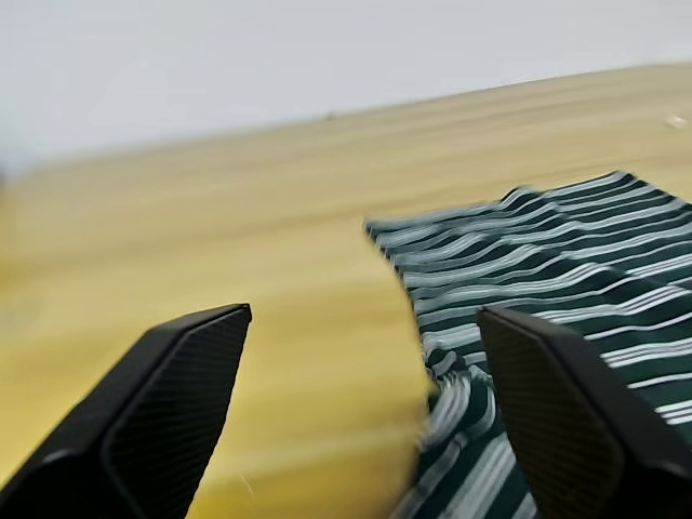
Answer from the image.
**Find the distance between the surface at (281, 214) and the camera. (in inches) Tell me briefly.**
15.0 inches or so.

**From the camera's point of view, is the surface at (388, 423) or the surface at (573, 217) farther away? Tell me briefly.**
The surface at (573, 217), by depth.

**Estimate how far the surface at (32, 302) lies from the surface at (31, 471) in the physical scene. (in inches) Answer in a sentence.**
I'd say 13.5 inches.

